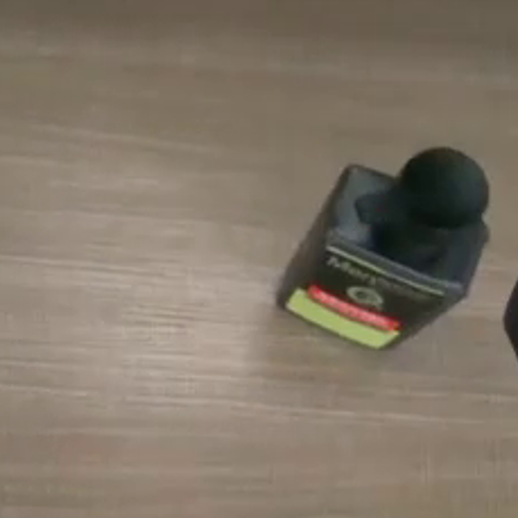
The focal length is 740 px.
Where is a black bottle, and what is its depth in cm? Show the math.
Position in the image: (381, 270)
Opposite edges: (325, 207), (470, 280)
Size in the image = sqrt((470 - 325)^2 + (280 - 207)^2) = 162 px
Real size: about 6.2 cm
Distance from the camera = focal length * real size / size in the image = 740 * 6.2 / 162 = 28.3 cm
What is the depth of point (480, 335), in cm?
38.8
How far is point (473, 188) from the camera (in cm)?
24.9
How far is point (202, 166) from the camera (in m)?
0.404
